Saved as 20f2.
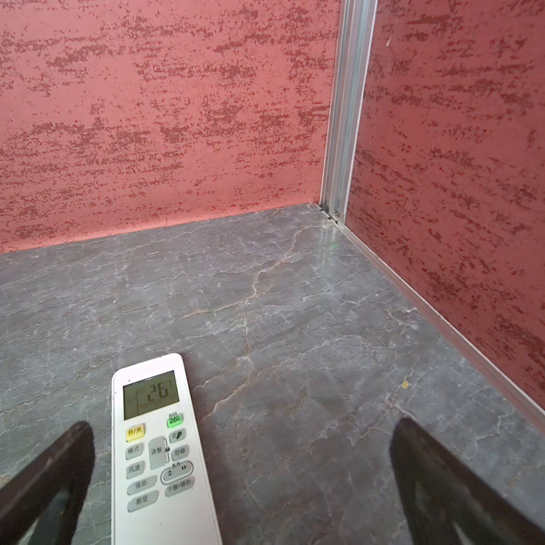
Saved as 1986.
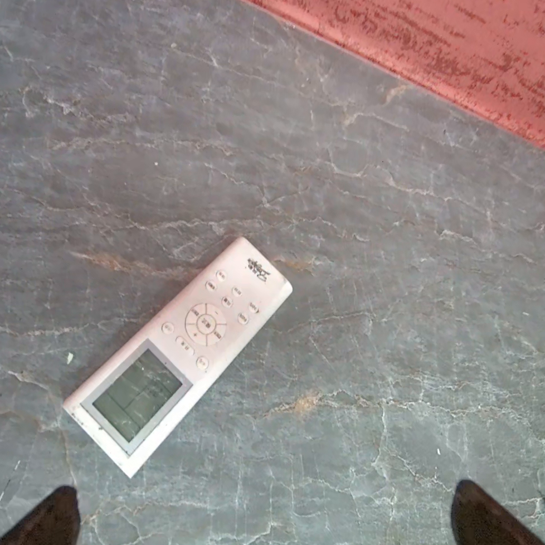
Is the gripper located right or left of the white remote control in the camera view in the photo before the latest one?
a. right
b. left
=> a
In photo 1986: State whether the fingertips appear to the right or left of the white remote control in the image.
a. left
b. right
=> b
